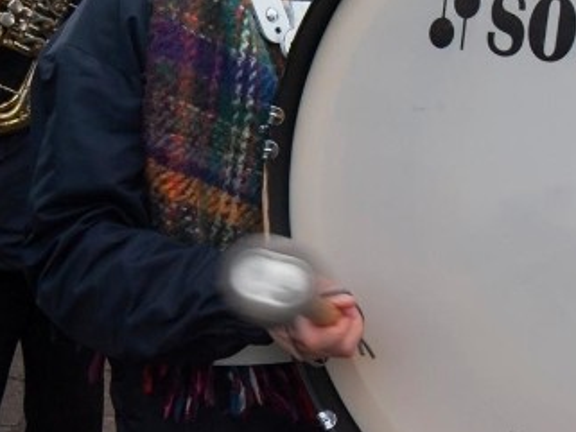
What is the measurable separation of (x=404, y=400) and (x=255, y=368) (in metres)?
0.21

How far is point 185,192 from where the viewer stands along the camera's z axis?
1.36m

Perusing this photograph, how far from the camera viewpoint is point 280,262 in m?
1.10

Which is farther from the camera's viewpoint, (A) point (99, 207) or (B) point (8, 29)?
(B) point (8, 29)

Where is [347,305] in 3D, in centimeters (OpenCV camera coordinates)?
(6, 10, 120)

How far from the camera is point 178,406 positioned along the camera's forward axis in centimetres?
142

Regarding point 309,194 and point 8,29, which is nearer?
point 309,194

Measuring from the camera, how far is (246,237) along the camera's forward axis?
1.28 m

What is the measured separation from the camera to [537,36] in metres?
1.13

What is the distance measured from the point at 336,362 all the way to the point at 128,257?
0.28m

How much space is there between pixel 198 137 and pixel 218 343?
261 mm

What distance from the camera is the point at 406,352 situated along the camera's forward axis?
4.26 feet

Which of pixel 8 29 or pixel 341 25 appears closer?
pixel 341 25

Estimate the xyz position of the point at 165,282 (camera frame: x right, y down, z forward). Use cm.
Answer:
(-14, 8, 125)

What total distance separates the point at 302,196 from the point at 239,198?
0.09 m

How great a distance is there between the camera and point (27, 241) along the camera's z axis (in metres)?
1.42

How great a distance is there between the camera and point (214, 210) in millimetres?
1368

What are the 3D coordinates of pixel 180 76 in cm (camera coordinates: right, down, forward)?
(-13, -17, 133)

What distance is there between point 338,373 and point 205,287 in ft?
0.72

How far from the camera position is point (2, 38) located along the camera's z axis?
2.30 metres

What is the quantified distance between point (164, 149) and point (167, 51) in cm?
12
